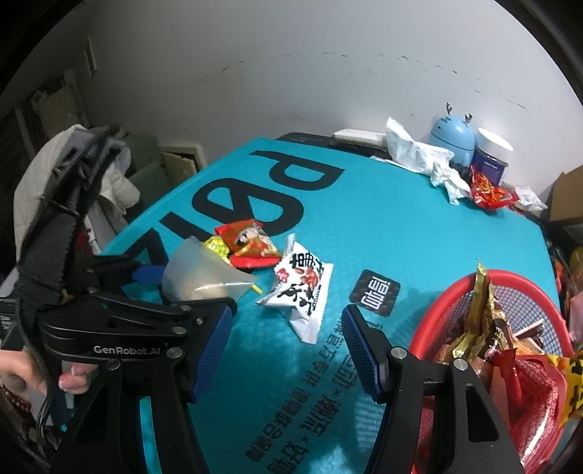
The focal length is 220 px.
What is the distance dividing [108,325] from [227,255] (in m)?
0.14

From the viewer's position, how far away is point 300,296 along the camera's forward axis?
0.497 ft

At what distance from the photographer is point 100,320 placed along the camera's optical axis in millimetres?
75

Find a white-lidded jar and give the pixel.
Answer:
(492,157)

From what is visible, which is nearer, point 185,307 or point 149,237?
point 185,307

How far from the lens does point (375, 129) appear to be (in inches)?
15.08

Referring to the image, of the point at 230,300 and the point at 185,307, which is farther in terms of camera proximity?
the point at 230,300

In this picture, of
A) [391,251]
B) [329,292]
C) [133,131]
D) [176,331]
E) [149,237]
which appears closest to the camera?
[176,331]

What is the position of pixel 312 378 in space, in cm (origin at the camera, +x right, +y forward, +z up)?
(1.8, 13.9, -9.1)

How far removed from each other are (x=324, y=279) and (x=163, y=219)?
0.23 m

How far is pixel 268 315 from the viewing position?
6.95 inches

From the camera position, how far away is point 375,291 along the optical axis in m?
0.18

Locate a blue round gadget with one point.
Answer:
(452, 142)

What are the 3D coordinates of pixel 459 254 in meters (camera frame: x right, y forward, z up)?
(0.187, 0.191, -0.006)

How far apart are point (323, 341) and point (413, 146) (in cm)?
31.3

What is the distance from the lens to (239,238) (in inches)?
7.73

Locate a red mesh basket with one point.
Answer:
(510, 277)

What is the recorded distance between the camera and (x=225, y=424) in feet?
0.39

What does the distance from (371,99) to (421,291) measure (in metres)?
0.37

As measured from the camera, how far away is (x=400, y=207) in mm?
248
